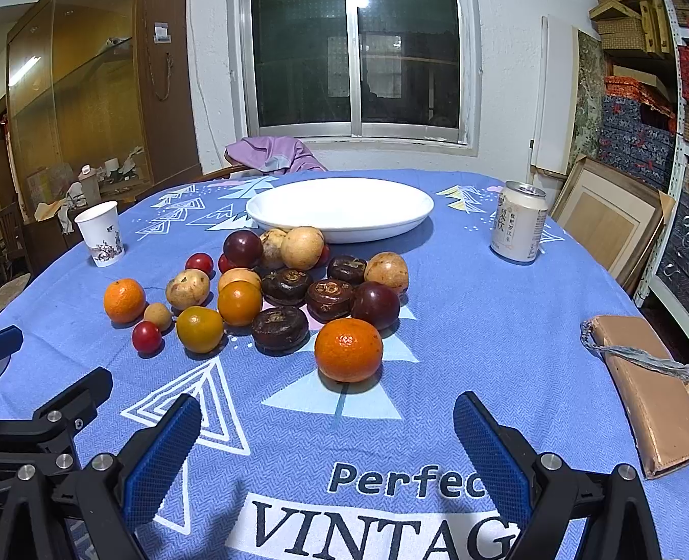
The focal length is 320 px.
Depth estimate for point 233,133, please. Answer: 1.390 metres or so.
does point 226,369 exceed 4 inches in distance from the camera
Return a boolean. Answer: true
